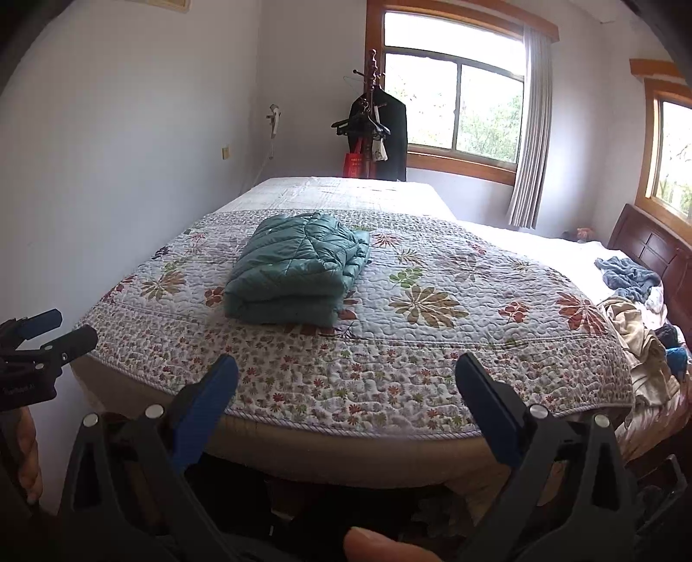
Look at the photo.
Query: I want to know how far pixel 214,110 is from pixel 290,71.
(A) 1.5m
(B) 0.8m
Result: (B) 0.8m
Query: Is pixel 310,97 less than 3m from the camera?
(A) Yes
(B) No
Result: (A) Yes
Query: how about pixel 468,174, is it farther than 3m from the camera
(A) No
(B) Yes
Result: (A) No
